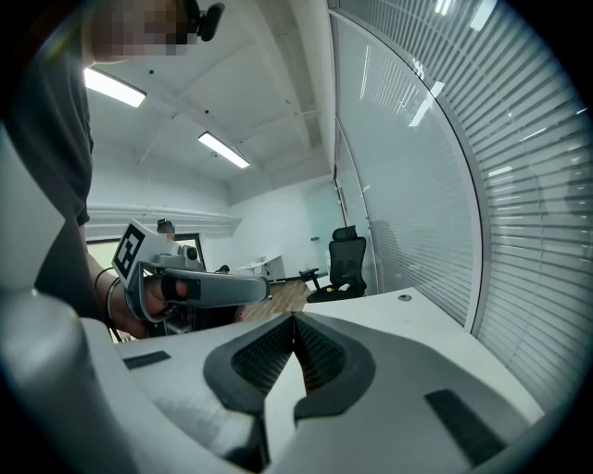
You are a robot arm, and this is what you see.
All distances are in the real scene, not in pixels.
For the log: distance between point (246, 251) and point (368, 239)? Approximately 327 cm
At what distance from the camera does point (233, 129) appear? Approximately 208 cm
What's the 3D distance point (310, 121) to point (303, 227)? Approximately 240 cm
Depth of point (310, 121) from the viewer? Approximately 243 cm
